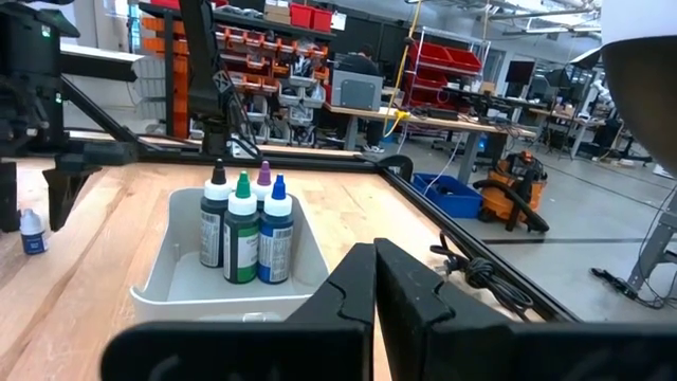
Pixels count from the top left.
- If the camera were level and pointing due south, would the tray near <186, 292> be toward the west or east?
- east
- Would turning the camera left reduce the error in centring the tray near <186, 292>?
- yes
